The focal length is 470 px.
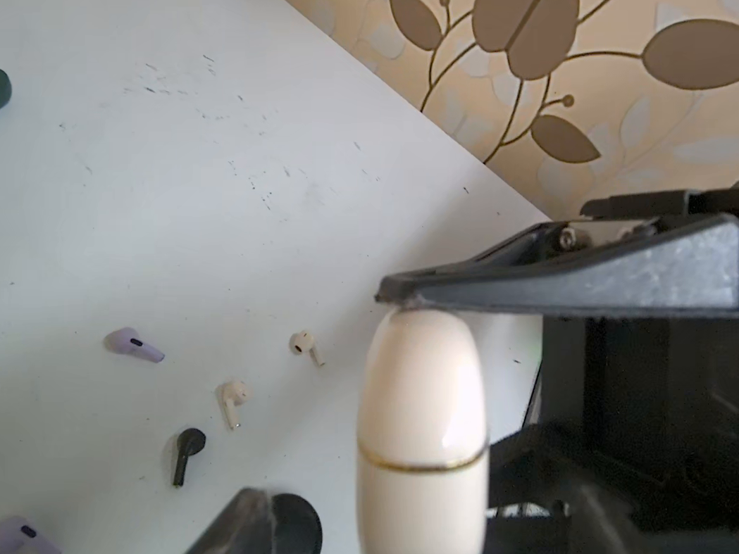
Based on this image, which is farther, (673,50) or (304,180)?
(673,50)

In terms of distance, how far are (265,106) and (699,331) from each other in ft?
1.742

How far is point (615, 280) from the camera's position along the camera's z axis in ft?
0.314

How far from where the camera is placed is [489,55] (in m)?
0.676

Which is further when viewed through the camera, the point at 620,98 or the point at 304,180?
the point at 620,98

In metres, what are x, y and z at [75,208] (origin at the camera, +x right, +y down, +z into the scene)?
(-0.225, -0.052, 0.393)

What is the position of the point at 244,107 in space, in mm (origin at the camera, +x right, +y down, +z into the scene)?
(-138, -181, 544)

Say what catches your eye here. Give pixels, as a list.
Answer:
- glossy case [422, 411]

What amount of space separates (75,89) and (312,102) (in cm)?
24.8

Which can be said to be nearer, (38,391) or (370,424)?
(370,424)

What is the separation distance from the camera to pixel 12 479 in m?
0.288

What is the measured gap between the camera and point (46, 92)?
0.447m

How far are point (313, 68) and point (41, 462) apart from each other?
521mm

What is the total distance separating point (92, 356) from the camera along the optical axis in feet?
1.107

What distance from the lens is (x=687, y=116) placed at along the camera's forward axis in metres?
0.582

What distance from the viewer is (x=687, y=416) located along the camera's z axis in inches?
4.45

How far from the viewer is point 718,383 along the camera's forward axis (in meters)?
0.105

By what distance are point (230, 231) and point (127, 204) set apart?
8.2 centimetres
